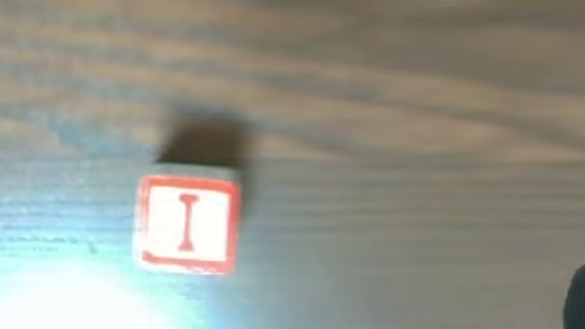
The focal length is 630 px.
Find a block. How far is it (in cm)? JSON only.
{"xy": [191, 193], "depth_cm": 20.5}
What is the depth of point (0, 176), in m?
0.232
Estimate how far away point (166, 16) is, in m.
0.234
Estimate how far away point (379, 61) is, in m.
0.238
